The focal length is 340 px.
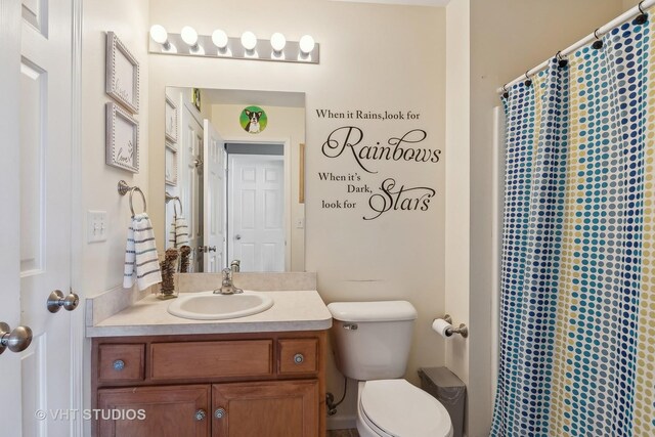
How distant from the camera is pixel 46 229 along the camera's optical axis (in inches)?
41.3

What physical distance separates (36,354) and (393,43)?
2153 millimetres

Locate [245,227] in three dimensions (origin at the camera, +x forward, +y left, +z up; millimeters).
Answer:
(1920, 465, -52)

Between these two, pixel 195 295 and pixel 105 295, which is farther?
pixel 195 295

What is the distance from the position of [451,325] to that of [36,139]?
1.96 meters

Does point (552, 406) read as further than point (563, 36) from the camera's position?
No

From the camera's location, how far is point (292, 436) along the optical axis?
1390 mm

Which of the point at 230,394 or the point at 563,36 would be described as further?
the point at 563,36

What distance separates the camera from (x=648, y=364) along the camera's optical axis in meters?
1.04

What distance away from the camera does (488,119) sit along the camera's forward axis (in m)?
1.77

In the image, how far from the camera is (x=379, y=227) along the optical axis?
6.57 feet

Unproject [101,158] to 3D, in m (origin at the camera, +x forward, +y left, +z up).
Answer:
(1.37, 0.91, 0.24)

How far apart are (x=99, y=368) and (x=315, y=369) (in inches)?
32.7

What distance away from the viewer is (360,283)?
199cm

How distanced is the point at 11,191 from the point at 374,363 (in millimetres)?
1593

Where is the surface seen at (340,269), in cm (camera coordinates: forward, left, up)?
(198, -7, -30)

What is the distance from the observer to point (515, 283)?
1.59 m

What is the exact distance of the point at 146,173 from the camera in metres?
1.87

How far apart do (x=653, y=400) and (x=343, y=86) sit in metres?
1.85

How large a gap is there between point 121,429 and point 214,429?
0.35 meters

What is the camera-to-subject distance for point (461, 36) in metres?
1.84
